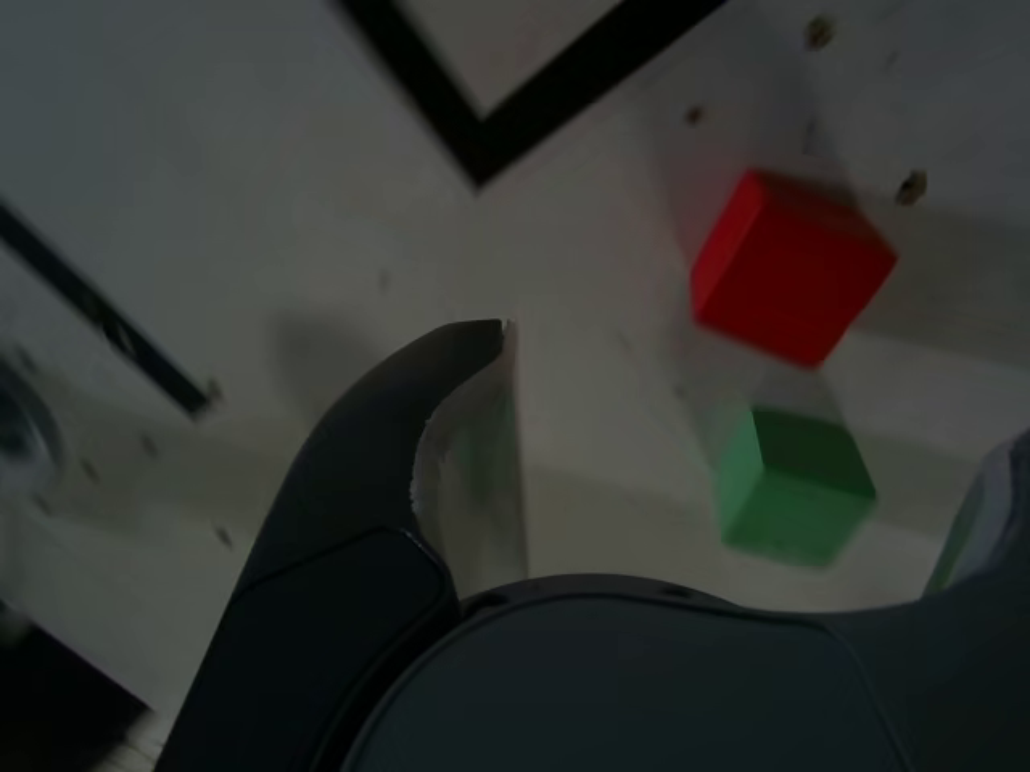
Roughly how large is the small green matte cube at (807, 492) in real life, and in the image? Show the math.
True size ≈ 5.5 cm
Opposite edges: (720, 466), (869, 511)
Size in pixels = √((869 − 720)² + (511 − 466)²) = 156 px
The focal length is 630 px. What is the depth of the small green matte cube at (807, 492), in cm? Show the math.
Depth = focal length × true size / size in pixels = 630 × 5.5 / 156 = 22.2 cm
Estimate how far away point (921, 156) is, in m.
0.188
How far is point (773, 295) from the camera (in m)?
0.177
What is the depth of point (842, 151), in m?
0.192
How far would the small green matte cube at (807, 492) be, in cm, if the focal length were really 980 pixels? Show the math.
Depth = focal length × true size / size in pixels = 980 × 5.5 / 156 = 34.6 cm
